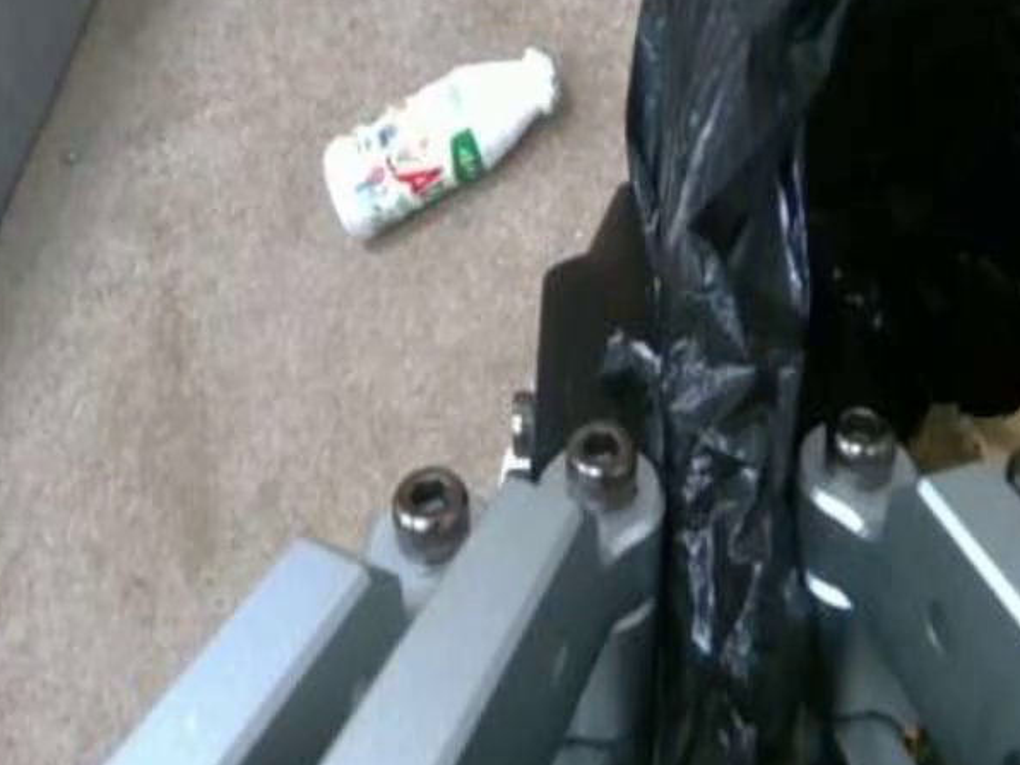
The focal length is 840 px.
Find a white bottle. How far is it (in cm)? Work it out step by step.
Location: (452, 132)
Opposite edges: (332, 201), (557, 70)
Size in the image = √((557 − 332)² + (201 − 70)²) = 260 px
Actual size ≈ 14.8 cm
Distance = focal length × actual size ÷ size in the image = 840 × 14.8 ÷ 260 = 47.8 cm
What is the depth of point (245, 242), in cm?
54.9
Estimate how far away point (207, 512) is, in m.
0.473
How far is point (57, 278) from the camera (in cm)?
56.6
